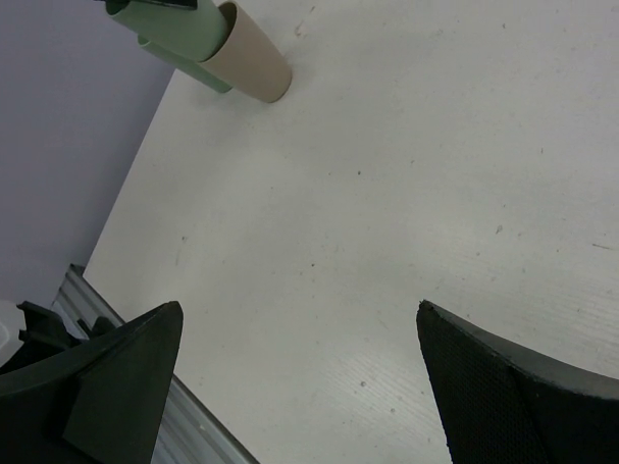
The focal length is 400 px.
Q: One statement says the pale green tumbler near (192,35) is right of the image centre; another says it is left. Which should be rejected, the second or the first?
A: the first
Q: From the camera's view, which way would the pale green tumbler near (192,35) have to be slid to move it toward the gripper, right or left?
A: right
